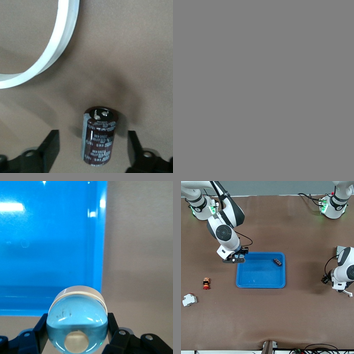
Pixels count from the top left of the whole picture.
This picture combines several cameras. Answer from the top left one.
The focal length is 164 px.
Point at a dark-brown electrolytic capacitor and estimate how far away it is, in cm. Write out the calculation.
Position in the image: (99, 135)
Opposite edges: (91, 165), (102, 106)
Apparent size = sqrt((102 - 91)^2 + (165 - 106)^2) = 60 px
True size: about 5.3 cm
Distance = focal length * true size / apparent size = 164 * 5.3 / 60 = 14.5 cm
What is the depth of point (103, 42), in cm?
13.8
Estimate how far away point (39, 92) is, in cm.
16.5
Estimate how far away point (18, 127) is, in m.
0.185
